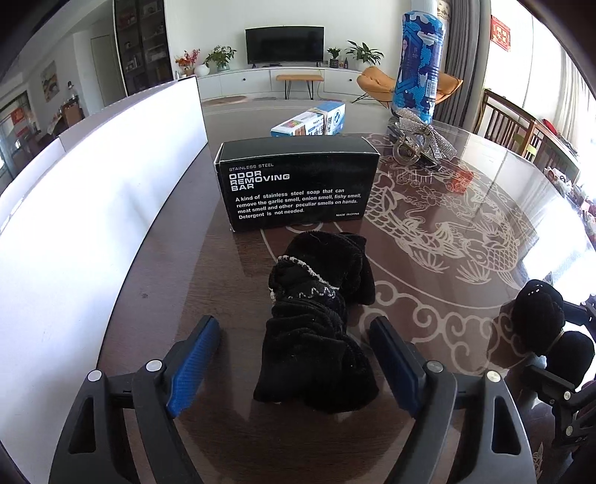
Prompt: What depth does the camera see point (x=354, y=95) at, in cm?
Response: about 211.4 cm

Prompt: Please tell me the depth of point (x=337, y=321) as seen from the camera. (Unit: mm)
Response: about 95 mm

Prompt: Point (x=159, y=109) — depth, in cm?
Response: about 15.1 cm

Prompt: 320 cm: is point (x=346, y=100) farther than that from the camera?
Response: nope

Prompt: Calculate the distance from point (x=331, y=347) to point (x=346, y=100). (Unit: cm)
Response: about 288.4 cm

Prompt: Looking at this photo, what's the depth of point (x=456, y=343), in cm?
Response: about 11.0 cm

